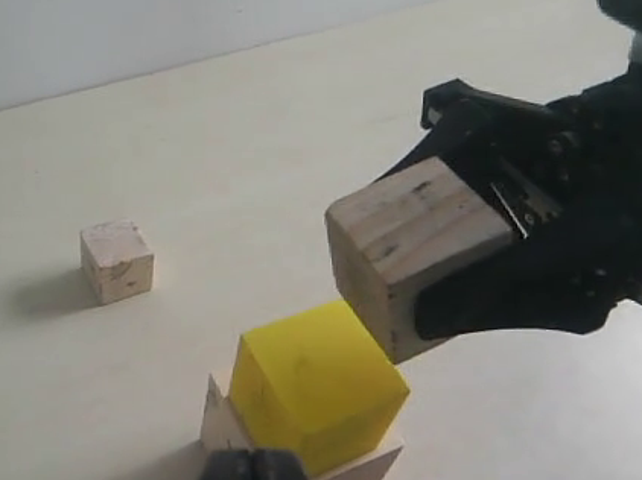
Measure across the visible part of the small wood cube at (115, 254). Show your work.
Physical size ≈ 5.3 cm
Opposite edges: (106, 224), (129, 296)
Size in the image = √((129 - 106)² + (296 - 224)²) = 76 px
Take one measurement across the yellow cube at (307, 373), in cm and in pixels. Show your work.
Physical size ≈ 8.1 cm
Opposite edges: (279, 321), (354, 457)
Size in the image = √((354 - 279)² + (457 - 321)²) = 155 px
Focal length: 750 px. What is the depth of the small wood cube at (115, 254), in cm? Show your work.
Depth = focal length × physical size / size in the image = 750 × 5.3 / 76 = 52.3 cm
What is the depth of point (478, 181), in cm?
28.7
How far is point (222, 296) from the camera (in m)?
0.547
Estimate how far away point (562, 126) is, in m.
0.281
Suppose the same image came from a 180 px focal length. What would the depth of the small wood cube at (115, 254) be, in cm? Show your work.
Depth = focal length × physical size / size in the image = 180 × 5.3 / 76 = 12.6 cm
